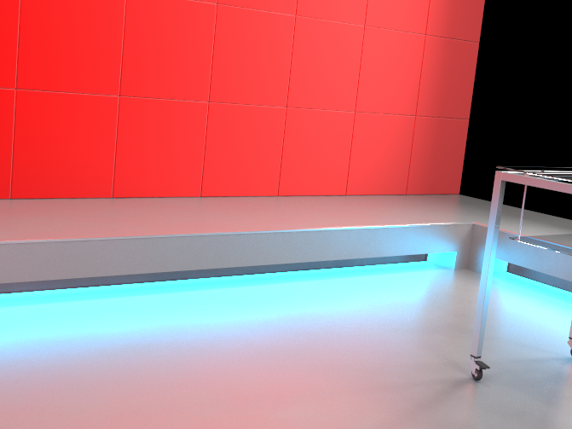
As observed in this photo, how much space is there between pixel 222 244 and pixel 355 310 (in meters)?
0.61

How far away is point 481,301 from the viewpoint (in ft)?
8.11

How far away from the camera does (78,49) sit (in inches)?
134

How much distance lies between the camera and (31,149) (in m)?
3.38

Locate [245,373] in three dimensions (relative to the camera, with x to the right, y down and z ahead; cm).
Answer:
(-13, 49, 233)

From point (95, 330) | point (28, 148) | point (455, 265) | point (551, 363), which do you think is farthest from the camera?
point (455, 265)

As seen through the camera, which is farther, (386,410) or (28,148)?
(28,148)

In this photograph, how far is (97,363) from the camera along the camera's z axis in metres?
2.27

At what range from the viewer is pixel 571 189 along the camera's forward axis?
2.20 m

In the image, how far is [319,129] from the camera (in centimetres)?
434

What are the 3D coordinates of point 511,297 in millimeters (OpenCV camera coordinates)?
(1041, 380, 3603)

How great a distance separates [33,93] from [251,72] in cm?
118

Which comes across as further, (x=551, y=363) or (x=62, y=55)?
(x=62, y=55)

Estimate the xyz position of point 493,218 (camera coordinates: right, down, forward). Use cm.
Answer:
(65, 1, 243)

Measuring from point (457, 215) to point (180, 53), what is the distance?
1.75 meters

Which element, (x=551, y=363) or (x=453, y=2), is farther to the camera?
(x=453, y=2)

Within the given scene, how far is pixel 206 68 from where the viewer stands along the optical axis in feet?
12.6

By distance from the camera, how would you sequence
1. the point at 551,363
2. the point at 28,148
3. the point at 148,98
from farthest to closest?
1. the point at 148,98
2. the point at 28,148
3. the point at 551,363

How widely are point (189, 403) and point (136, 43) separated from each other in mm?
2060

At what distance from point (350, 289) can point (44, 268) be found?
1.38 m

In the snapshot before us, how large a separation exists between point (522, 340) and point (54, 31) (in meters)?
2.36

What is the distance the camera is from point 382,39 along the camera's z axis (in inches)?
176

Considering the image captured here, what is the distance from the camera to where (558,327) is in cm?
319
